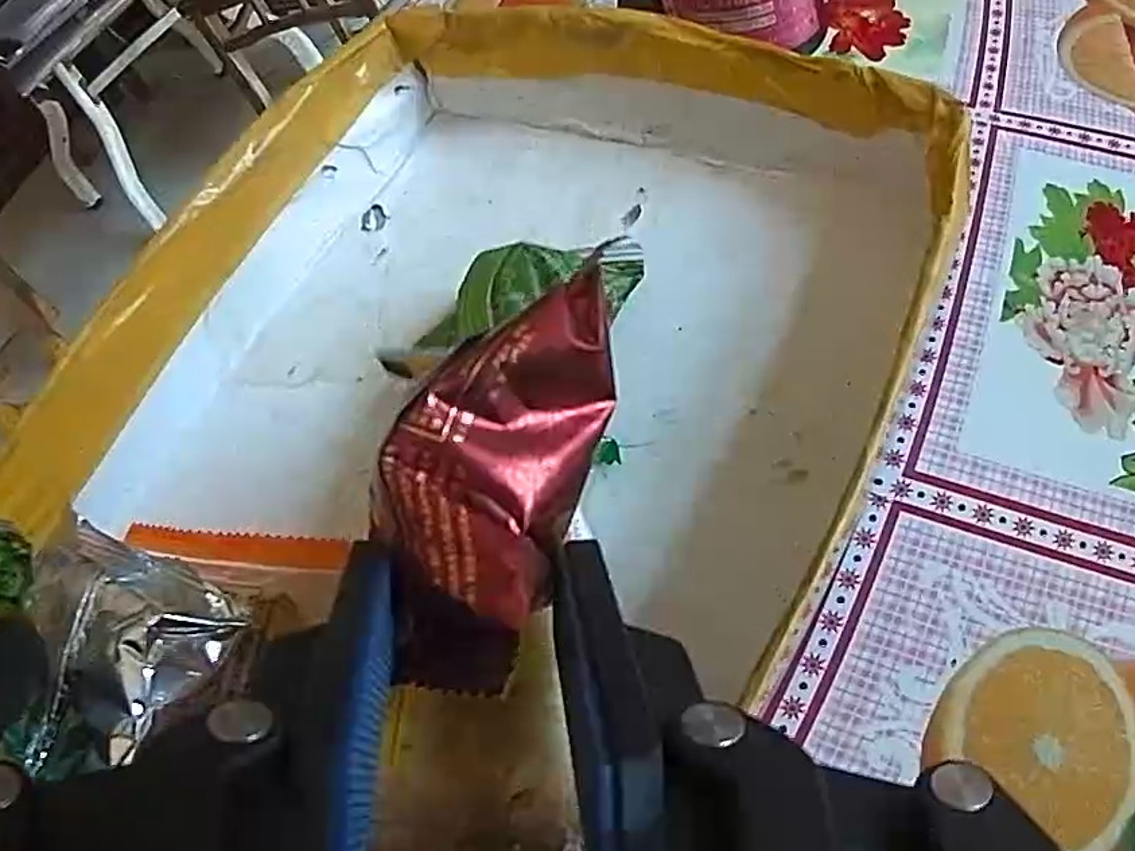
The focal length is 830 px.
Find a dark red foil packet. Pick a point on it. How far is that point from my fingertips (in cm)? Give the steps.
Where the fingertips would meet: pixel (474, 591), depth ~ 12.9 cm
Dark red foil packet: pixel (488, 461), depth ~ 11.3 cm
Ahead = object depth - fingertip depth = 11.3 - 12.9 = -1.6 cm
Right of the fingertips ~ 0.2 cm
Down from the fingertips ~ -2.3 cm
Distance = sqrt(ahead**2 + right**2 + down**2) = sqrt((-1.6)**2 + 0.2**2 + (-2.3)**2) = 2.8 cm
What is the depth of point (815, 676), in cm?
14.0
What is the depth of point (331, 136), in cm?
25.1
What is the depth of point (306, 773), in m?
0.074
